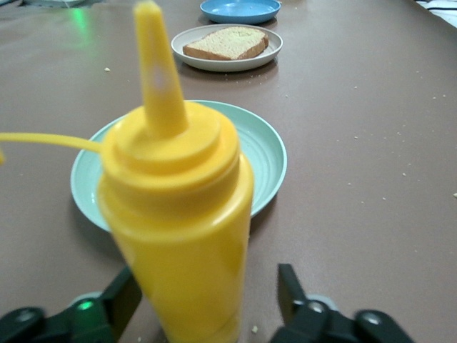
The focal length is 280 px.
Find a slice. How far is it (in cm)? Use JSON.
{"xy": [232, 43], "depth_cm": 49.2}
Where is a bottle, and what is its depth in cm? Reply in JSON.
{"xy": [175, 191], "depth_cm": 6.3}
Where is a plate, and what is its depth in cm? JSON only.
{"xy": [262, 146], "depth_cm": 29.2}
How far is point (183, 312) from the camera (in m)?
0.103
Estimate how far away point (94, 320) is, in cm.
10.1
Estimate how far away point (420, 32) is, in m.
0.600
